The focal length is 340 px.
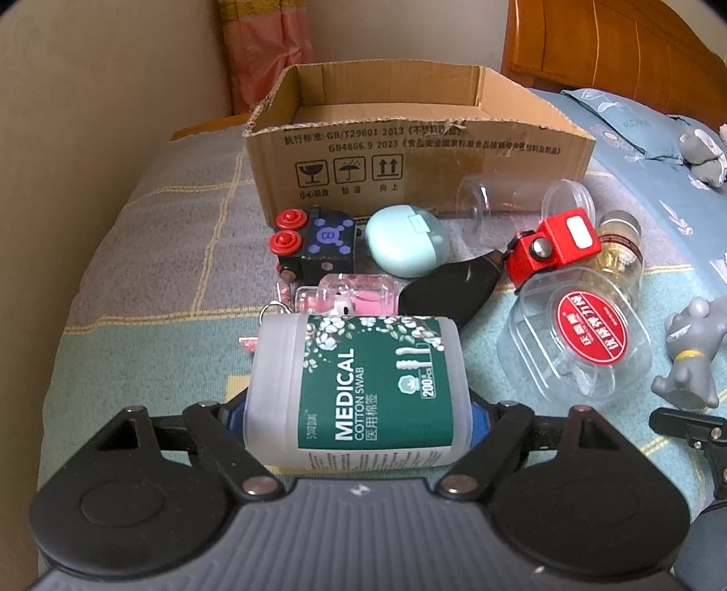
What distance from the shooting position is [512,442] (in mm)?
74

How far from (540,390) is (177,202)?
31.1 centimetres

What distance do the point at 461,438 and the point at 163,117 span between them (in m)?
0.62

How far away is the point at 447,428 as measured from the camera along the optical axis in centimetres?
10.8

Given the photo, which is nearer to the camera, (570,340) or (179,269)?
(570,340)

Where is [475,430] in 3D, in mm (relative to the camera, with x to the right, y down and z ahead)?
(41, 44, 108)

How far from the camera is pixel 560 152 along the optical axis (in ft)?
0.64

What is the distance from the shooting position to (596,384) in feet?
0.39

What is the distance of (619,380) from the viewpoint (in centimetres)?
11.8

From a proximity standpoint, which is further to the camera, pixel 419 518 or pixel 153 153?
pixel 153 153

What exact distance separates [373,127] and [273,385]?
154 millimetres

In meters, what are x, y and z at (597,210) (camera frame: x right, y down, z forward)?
(0.230, -0.091, 0.257)

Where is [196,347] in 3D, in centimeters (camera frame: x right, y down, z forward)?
(-9.4, 2.4, 17.9)

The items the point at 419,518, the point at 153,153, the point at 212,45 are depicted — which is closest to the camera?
the point at 419,518

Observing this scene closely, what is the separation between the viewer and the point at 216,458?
6.7 cm

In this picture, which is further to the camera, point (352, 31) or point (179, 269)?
point (352, 31)

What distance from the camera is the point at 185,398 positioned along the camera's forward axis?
0.16 m

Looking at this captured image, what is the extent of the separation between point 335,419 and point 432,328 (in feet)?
0.18

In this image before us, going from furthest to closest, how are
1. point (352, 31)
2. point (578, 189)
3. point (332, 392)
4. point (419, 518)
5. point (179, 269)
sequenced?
point (352, 31) > point (179, 269) > point (578, 189) > point (332, 392) > point (419, 518)

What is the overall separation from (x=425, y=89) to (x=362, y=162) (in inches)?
10.39

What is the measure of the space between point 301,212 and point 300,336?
0.10 meters

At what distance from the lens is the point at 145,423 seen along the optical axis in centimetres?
7.7

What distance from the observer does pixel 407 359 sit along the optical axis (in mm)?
125
